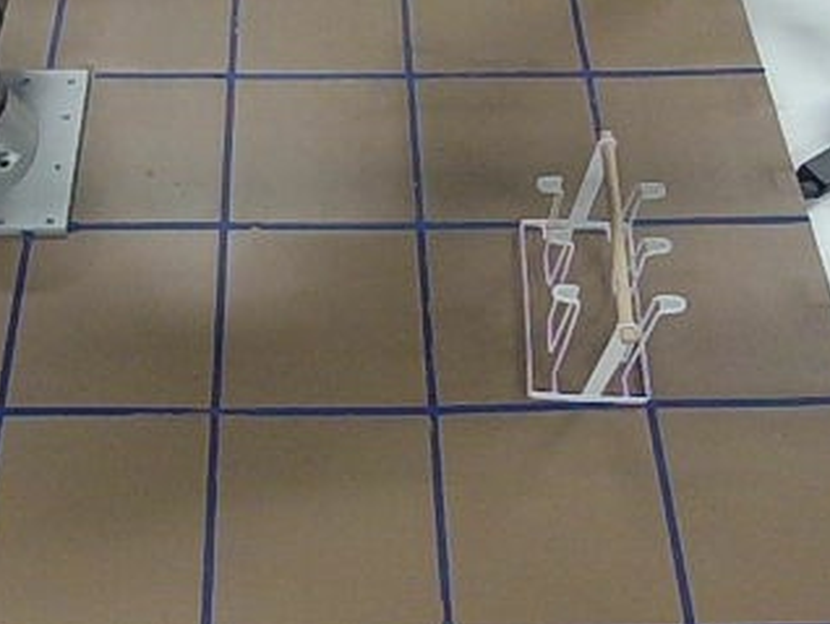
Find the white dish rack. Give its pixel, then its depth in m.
(593, 322), 1.107 m
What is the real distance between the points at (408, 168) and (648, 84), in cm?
35.2
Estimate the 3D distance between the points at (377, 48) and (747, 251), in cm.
54.4
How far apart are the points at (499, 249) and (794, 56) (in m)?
0.609
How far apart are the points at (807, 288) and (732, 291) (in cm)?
9.1
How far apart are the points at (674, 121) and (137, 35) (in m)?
0.734
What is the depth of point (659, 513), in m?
1.002
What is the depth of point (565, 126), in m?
1.250
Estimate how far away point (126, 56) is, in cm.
131.5
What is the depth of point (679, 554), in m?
0.978
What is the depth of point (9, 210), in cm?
118.0
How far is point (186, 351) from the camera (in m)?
1.098
